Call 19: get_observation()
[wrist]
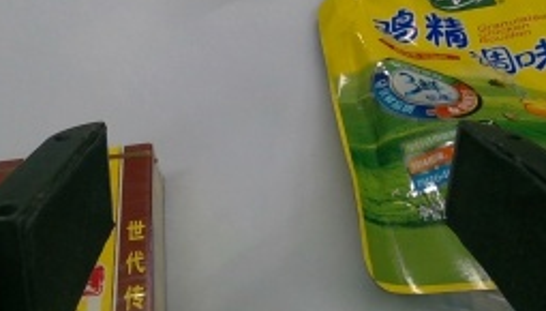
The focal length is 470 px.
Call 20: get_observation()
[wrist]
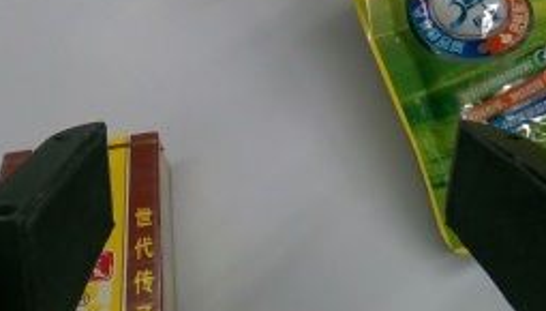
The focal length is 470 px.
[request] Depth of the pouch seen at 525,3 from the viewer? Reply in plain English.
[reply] The pouch seen at 525,3 sits about 0.166 meters away.
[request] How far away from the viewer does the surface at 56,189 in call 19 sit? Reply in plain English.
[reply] 0.070 meters.
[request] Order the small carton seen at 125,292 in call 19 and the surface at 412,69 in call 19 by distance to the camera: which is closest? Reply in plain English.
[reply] Closer: the small carton seen at 125,292 in call 19
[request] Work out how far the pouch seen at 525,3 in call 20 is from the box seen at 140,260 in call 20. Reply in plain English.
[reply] Estimated: 0.156 meters.
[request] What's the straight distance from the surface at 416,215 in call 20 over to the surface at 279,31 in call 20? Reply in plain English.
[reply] Just about 0.114 meters.
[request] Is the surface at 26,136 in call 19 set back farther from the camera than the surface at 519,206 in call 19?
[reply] Yes
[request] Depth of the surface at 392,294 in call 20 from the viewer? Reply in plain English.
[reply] It's about 0.160 meters away.
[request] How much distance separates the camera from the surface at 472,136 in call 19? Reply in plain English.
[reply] Estimated at 0.093 meters.
